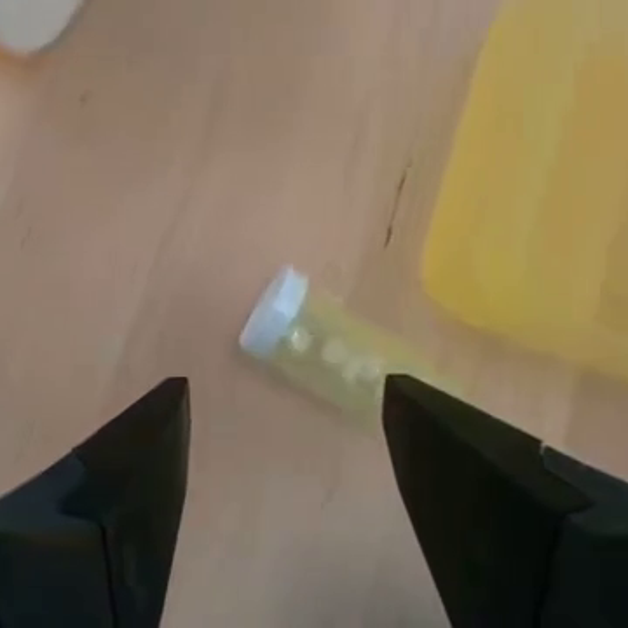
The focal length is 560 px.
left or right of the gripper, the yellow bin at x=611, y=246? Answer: Right!
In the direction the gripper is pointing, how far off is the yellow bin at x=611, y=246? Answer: About 8.8 cm, forward only.
